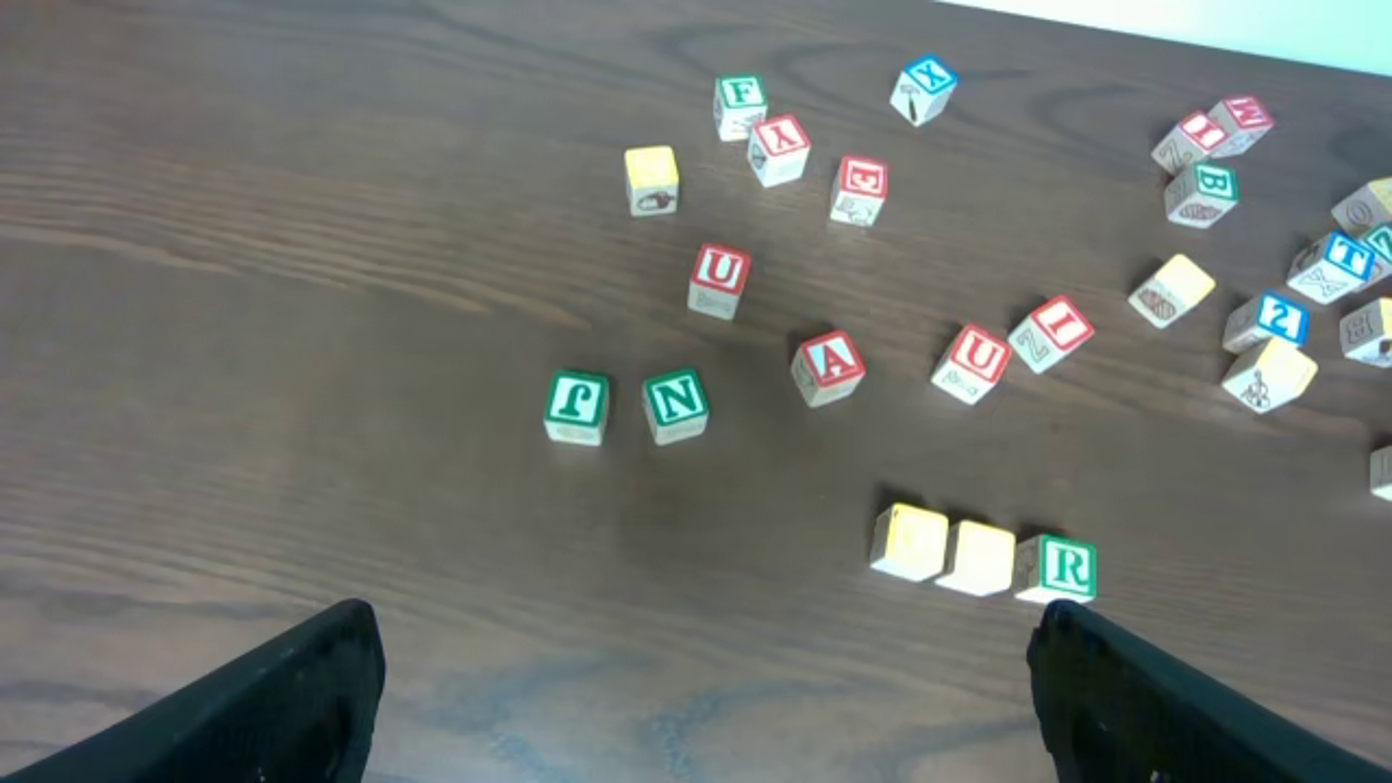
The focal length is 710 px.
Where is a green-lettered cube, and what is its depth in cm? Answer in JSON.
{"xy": [577, 403], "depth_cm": 37.7}
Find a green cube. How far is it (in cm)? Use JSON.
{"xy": [1055, 562], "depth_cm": 36.3}
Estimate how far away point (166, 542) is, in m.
0.360
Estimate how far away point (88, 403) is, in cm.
38.6
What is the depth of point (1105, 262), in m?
0.480
